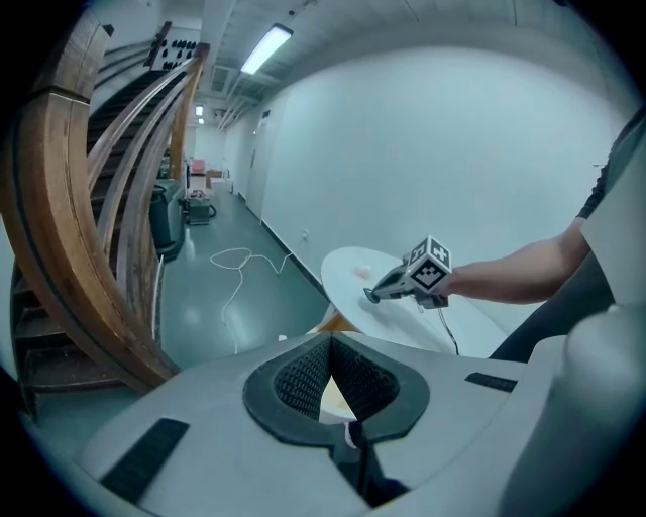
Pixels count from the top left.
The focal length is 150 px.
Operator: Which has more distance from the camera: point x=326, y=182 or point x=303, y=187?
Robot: Point x=303, y=187 is deeper.
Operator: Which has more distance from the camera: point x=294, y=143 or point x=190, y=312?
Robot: Point x=294, y=143 is deeper.
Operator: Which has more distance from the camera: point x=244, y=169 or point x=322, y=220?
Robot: Point x=244, y=169 is deeper.
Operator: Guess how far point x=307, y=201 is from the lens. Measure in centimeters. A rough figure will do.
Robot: It's 142 cm away.
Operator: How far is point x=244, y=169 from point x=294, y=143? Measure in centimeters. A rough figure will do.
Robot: That's roughly 217 cm.
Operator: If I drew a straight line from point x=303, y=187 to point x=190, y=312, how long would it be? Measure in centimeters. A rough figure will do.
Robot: 147 cm or so.
